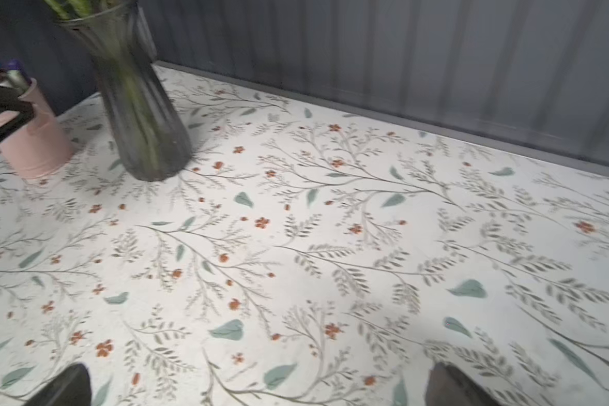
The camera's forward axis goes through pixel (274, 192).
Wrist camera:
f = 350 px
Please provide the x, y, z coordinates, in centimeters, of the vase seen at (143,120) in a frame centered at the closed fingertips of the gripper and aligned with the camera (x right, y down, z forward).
(-15.3, -12.8, 34.3)
